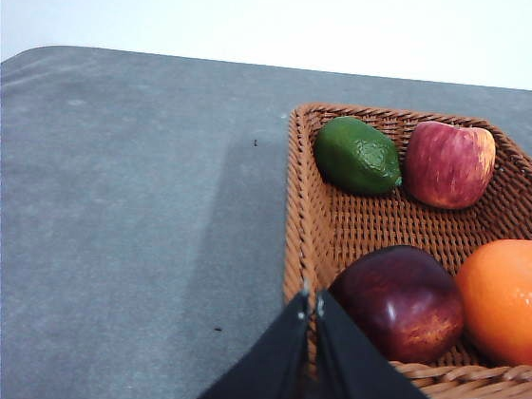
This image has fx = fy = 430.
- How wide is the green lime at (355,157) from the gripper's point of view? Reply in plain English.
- The span of the green lime at (355,157) from edge to edge is 78 mm.
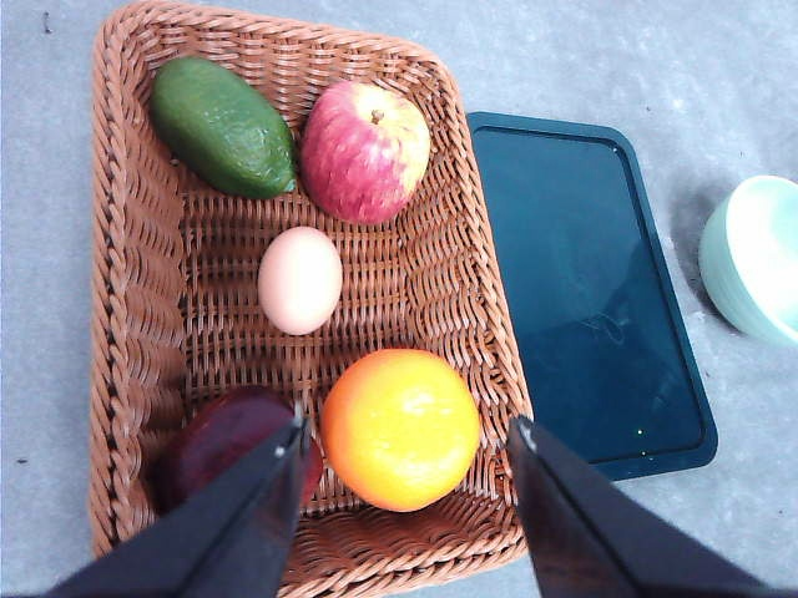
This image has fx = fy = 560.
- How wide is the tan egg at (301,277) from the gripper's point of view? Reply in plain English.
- The span of the tan egg at (301,277) from edge to edge is 43 mm.
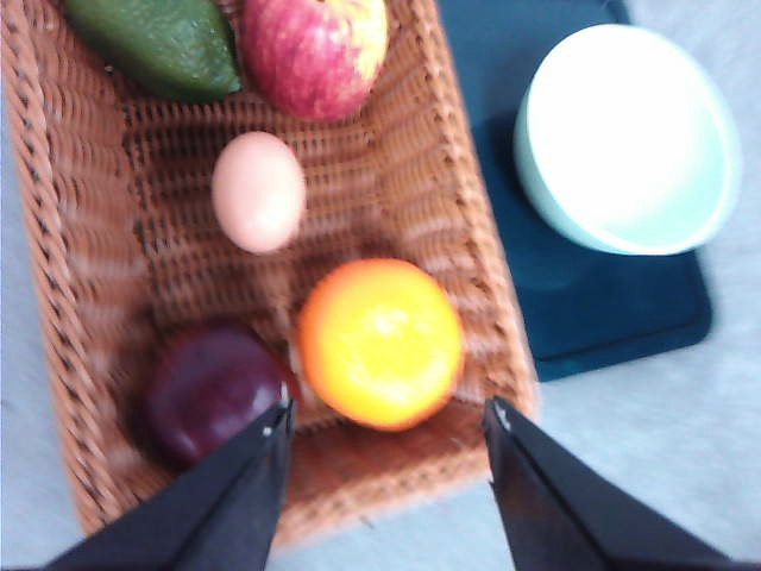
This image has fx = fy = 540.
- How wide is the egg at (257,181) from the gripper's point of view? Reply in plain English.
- The span of the egg at (257,181) from edge to edge is 43 mm.
